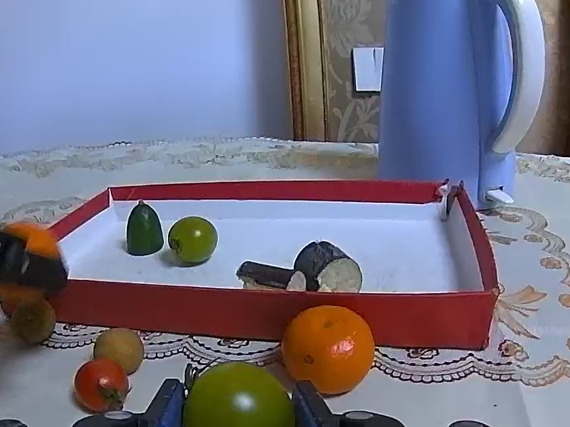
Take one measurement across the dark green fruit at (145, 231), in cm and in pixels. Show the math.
Physical span ~ 4.0 cm
Endpoints: (145, 203), (145, 254)
Span in pixels = 254 - 203 = 51 px
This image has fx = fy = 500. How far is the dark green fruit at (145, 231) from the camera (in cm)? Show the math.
Distance from the camera = focal length * physical span / span in pixels = 500 * 4.0 / 51 = 39.2 cm
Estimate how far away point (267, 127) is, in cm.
107.9
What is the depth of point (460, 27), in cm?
37.8
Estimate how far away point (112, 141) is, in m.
1.124
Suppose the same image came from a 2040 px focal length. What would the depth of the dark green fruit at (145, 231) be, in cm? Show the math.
Distance from the camera = focal length * physical span / span in pixels = 2040 * 4.0 / 51 = 160.0 cm
